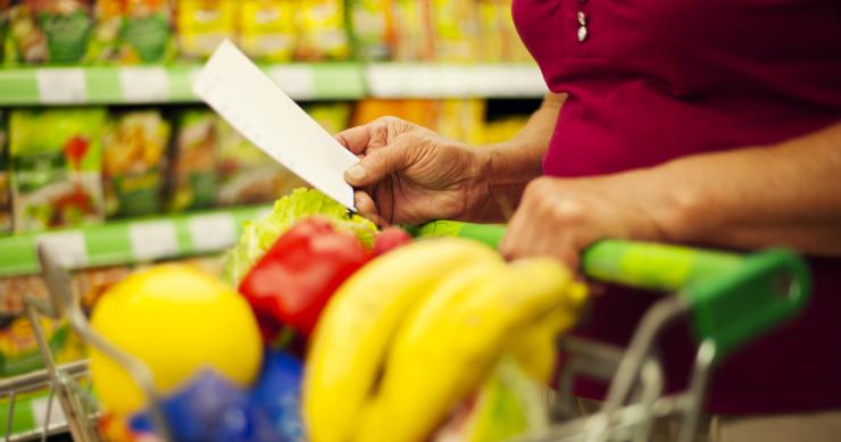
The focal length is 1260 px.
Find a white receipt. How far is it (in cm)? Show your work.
Location: (274, 122)
Edge pixels: (208, 61), (354, 207)
Size in pixels = √((354 − 208)² + (207 − 61)²) = 206 px
True size ≈ 18.7 cm
Depth = focal length × true size / size in pixels = 1260 × 18.7 / 206 = 114.4 cm
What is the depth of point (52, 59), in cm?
195.8
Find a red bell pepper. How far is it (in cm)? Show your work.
Location: (301, 275)
Edge pixels: (257, 316), (348, 233)
Size in pixels = √((348 − 257)² + (316 − 233)²) = 123 px
True size ≈ 9.3 cm
Depth = focal length × true size / size in pixels = 1260 × 9.3 / 123 = 95.3 cm
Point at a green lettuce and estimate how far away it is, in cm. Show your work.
Location: (285, 221)
Edge pixels: (225, 256), (347, 209)
Size in pixels = √((347 − 225)² + (256 − 209)²) = 131 px
True size ≈ 11.6 cm
Depth = focal length × true size / size in pixels = 1260 × 11.6 / 131 = 111.6 cm
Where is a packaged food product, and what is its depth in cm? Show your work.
Location: (56, 167)
Edge pixels: (50, 227), (60, 109)
Size in pixels = √((60 − 50)² + (227 − 109)²) = 118 px
True size ≈ 19.4 cm
Depth = focal length × true size / size in pixels = 1260 × 19.4 / 118 = 207.2 cm
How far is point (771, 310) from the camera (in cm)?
79.9
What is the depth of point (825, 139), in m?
0.977
